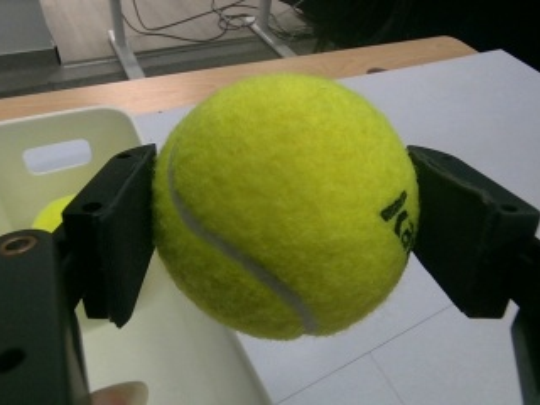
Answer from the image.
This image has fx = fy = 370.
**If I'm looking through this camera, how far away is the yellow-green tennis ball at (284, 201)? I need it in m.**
about 0.060m

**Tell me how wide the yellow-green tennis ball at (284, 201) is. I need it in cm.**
about 5.4cm

